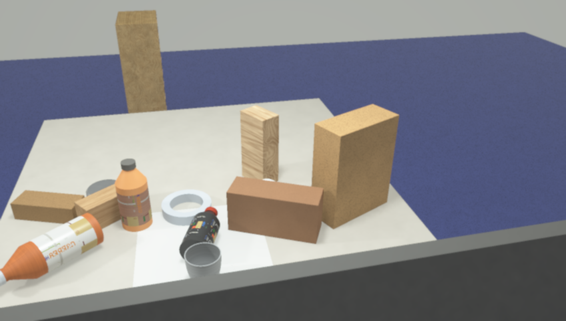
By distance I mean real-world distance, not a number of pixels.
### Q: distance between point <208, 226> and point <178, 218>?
11.4 centimeters.

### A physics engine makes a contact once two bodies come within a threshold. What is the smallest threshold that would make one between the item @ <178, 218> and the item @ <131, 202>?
2.4 centimeters.

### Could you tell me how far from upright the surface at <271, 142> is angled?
0°.

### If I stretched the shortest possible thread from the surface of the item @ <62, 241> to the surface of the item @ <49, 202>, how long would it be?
5.2 centimeters.

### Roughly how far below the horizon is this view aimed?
29°.

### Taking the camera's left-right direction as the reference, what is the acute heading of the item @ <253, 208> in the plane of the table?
13°.

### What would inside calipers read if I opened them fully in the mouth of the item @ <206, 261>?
6.5 centimeters.

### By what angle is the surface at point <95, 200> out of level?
0°.

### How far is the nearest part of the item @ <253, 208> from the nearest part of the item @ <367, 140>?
1.1 centimeters.

